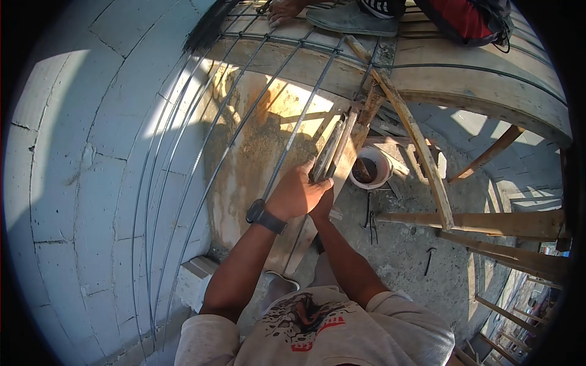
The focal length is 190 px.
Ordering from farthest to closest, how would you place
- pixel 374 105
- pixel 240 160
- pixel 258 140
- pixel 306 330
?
pixel 240 160 → pixel 258 140 → pixel 374 105 → pixel 306 330

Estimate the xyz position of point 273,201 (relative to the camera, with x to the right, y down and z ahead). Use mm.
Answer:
(-31, 23, 296)

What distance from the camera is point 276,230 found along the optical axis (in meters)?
0.290

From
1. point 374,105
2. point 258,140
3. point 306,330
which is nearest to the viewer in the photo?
point 306,330

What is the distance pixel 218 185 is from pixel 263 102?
57.3 centimetres

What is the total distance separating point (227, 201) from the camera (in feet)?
3.517

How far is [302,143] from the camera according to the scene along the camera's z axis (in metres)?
0.717

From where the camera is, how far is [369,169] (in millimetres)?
1302

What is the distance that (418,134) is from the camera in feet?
1.158

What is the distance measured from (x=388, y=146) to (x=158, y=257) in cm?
177.1

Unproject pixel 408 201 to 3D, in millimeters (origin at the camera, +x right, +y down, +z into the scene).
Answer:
(929, 121, 1306)

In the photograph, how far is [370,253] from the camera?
1294 mm

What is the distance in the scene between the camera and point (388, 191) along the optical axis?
4.392 ft

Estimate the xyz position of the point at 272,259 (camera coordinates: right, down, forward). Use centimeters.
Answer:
(-15.0, 52.5, 127.2)

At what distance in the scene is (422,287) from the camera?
1.219 metres

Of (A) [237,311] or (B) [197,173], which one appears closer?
(A) [237,311]

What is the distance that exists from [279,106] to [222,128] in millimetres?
305

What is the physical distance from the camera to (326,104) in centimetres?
61.5

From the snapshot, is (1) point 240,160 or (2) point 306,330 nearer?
(2) point 306,330

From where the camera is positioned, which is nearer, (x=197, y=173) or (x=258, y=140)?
(x=258, y=140)

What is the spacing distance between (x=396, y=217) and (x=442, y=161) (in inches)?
26.81

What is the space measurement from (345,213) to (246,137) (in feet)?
2.960

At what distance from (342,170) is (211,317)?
2.154 ft
